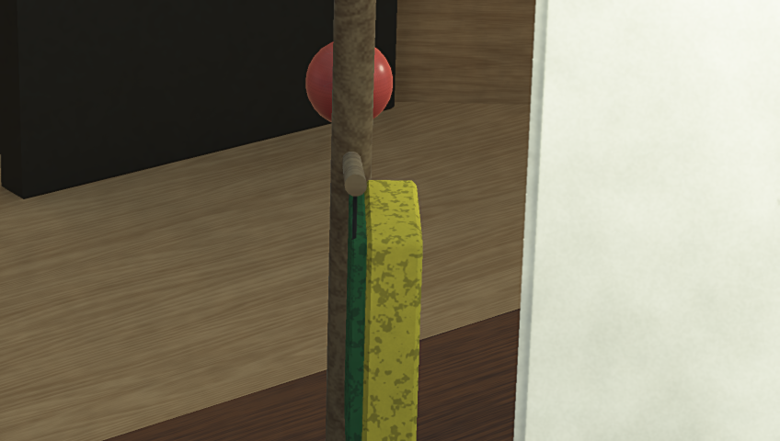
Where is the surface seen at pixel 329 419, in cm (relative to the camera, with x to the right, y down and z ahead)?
(-2.9, 9.4, 121.6)

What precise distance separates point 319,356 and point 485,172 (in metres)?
0.657

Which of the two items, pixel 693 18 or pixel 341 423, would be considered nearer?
pixel 693 18

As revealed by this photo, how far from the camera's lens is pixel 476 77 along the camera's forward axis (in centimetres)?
387.4

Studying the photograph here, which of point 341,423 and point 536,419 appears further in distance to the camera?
point 341,423

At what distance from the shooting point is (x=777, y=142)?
58.4cm

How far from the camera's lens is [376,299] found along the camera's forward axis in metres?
1.017

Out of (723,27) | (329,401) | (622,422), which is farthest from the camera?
(329,401)

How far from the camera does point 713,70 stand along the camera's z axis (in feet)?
1.909

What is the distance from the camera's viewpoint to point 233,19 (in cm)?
360.8

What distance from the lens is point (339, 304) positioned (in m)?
1.191

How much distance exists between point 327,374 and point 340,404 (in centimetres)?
1.6

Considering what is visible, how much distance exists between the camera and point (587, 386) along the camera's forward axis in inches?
24.39

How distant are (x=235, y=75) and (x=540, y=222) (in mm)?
3052

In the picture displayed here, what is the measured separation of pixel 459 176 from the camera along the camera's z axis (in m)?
3.606

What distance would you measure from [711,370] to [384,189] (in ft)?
1.505

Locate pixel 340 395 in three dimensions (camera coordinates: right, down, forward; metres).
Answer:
(-0.023, 0.082, 1.208)
